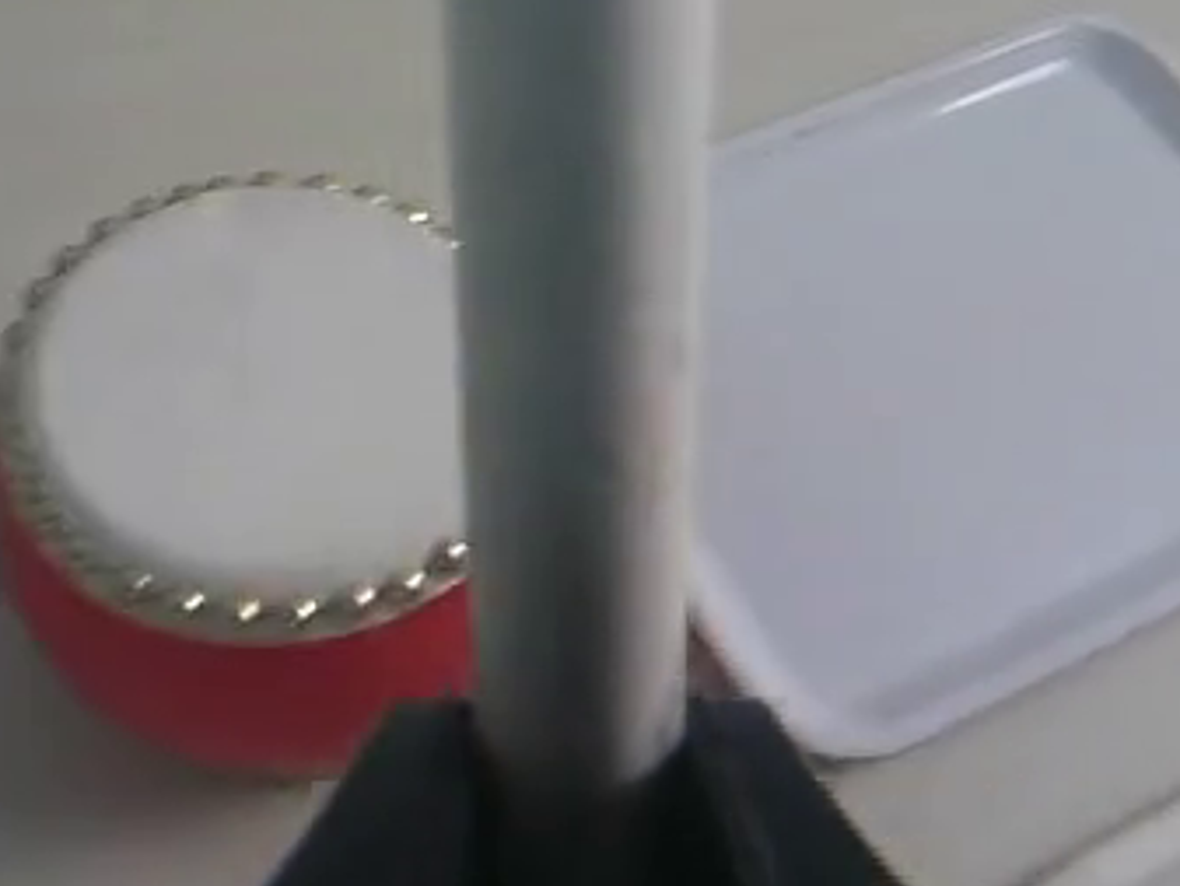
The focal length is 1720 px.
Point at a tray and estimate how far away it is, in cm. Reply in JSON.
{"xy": [1048, 365], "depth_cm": 53.0}
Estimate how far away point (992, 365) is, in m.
0.529
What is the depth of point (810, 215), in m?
0.555
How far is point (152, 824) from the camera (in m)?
0.432
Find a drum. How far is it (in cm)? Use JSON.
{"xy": [225, 460], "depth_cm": 36.9}
